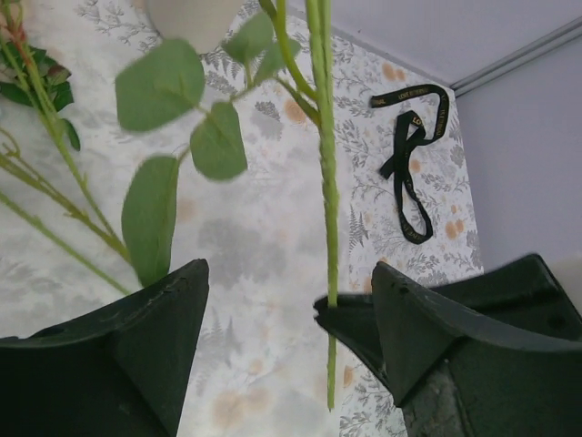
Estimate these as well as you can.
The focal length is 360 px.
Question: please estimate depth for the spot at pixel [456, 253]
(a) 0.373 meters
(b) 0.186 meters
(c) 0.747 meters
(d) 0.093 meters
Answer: c

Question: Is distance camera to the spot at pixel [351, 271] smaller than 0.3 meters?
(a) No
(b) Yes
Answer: a

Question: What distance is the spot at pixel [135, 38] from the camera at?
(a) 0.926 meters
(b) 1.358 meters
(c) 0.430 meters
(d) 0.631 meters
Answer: c

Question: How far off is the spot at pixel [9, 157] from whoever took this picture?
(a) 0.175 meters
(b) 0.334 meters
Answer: b

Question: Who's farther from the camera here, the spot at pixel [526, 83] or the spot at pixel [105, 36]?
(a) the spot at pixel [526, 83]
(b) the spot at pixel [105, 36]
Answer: a

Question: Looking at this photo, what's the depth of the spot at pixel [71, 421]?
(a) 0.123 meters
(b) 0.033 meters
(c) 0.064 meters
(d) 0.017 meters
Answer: c

